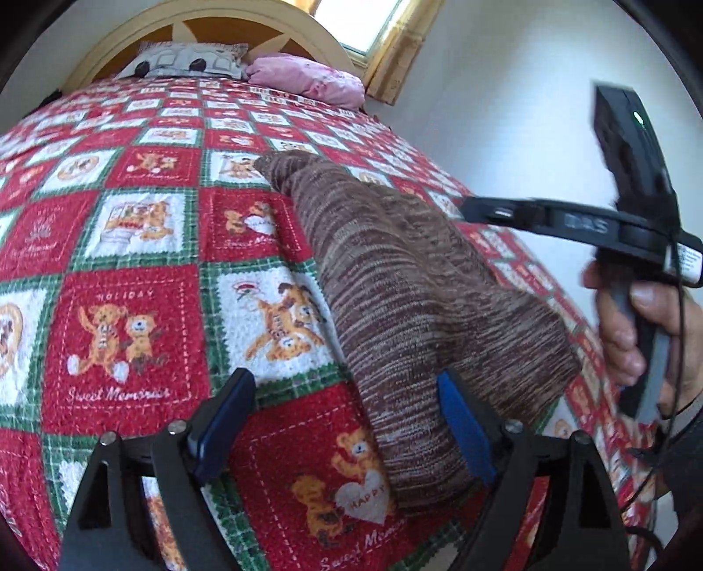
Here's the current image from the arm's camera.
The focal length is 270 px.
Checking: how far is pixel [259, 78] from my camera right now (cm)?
Around 76.8 centimeters.

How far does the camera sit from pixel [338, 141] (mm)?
Roughly 448 millimeters from the viewpoint.

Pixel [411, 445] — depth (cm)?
10.0 centimeters from the camera.

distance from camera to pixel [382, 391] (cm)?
11.4 centimeters from the camera.

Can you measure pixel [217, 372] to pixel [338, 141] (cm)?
Around 47.8 centimeters.

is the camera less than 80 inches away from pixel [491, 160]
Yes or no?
yes

